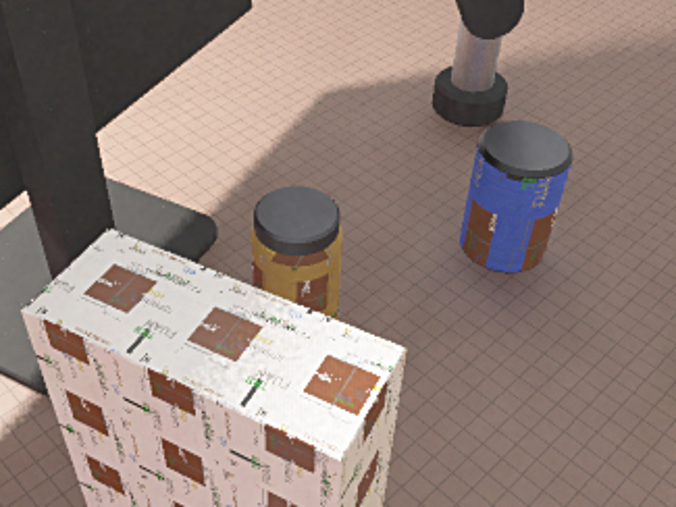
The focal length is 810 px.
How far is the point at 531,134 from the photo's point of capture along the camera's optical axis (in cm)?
65.2

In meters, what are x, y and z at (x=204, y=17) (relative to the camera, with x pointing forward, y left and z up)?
(0.717, 0.119, 0.211)

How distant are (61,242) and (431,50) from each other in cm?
53.5

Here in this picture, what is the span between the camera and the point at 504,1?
0.76 m

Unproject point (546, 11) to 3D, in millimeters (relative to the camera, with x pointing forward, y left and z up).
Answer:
(1042, -265, 310)

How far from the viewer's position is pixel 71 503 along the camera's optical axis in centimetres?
52.1

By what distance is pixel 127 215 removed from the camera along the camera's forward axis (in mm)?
713

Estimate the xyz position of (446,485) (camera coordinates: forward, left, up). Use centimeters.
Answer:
(54.5, -7.2, -15.5)

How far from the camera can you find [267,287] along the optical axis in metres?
0.53

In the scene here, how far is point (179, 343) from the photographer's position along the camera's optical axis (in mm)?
338

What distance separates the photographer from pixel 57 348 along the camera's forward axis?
1.165ft

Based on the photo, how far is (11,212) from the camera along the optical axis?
0.72 metres

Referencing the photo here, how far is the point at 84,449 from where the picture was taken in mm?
414
